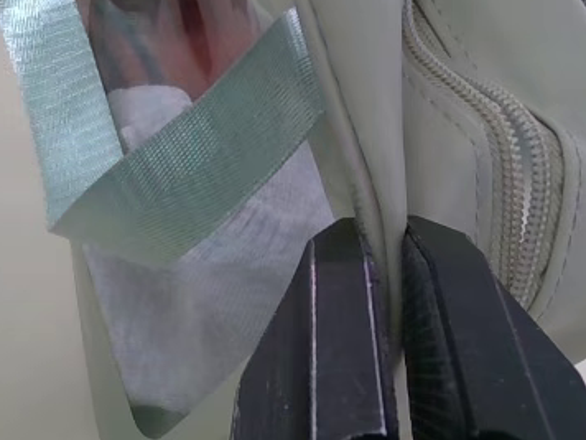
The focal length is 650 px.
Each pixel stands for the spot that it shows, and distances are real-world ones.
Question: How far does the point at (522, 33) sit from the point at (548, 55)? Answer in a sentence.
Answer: The distance is about 0.7 cm.

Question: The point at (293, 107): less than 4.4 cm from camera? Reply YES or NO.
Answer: NO.

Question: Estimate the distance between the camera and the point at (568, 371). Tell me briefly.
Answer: About 6.4 cm.

